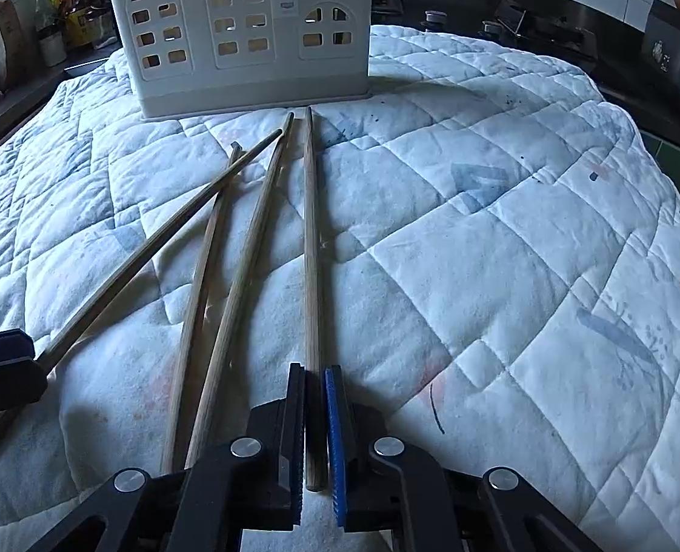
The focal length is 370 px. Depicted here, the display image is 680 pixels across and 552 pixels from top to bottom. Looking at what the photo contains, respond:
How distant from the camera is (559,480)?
10.3cm

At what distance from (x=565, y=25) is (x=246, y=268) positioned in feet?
2.97

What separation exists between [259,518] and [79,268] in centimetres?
16.3

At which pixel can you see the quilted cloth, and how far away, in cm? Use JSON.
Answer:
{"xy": [523, 246], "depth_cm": 17.6}

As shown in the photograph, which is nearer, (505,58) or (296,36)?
(296,36)

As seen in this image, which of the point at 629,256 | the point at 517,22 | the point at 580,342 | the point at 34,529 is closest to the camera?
the point at 34,529

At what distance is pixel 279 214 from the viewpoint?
0.19 meters

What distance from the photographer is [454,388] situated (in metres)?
0.13

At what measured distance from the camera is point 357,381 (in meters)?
0.13

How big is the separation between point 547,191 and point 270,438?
216mm

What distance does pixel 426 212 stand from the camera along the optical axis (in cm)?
19.0

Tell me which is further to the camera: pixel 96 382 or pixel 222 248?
pixel 222 248

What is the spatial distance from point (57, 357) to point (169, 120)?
0.21 metres

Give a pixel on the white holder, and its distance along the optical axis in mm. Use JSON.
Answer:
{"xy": [245, 40], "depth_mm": 226}

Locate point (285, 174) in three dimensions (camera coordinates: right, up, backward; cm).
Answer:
(-3.1, 5.9, -20.8)

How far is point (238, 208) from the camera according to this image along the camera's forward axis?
188 mm

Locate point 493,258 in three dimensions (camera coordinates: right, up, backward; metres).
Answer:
(0.075, 0.009, -0.171)

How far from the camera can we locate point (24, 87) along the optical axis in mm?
535

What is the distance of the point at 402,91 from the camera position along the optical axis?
0.965 feet
